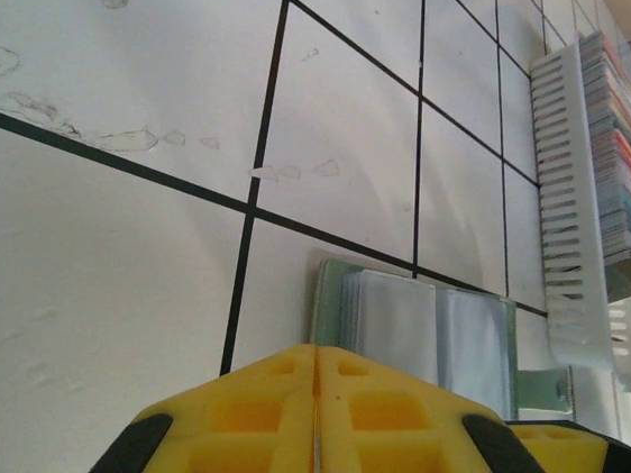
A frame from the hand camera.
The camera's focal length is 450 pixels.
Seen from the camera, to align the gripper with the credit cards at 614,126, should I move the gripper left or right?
Right
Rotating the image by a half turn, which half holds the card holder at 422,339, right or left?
Left
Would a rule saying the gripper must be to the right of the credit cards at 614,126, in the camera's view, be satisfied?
No
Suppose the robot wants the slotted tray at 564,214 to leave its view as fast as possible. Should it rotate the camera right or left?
Left
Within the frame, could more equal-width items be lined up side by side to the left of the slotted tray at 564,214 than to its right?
Yes
